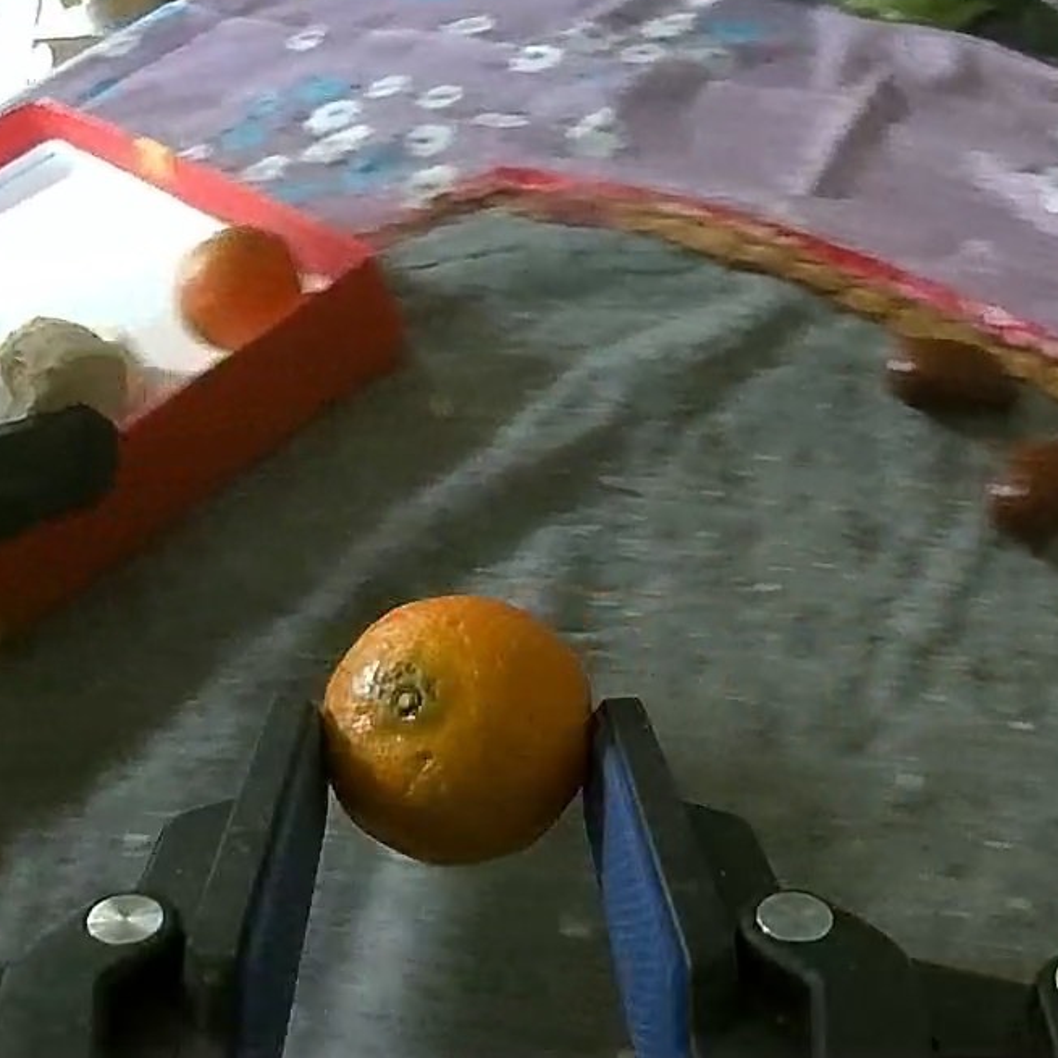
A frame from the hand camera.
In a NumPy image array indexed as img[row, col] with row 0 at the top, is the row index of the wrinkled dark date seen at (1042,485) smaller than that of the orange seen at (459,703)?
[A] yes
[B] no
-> A
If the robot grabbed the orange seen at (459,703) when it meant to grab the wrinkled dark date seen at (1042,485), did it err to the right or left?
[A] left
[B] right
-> A
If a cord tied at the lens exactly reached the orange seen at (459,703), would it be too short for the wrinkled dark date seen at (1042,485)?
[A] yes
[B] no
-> A
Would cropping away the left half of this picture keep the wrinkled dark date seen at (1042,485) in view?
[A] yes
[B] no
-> A
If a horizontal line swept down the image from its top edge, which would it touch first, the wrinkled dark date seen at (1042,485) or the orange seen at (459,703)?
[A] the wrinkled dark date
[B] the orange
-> A
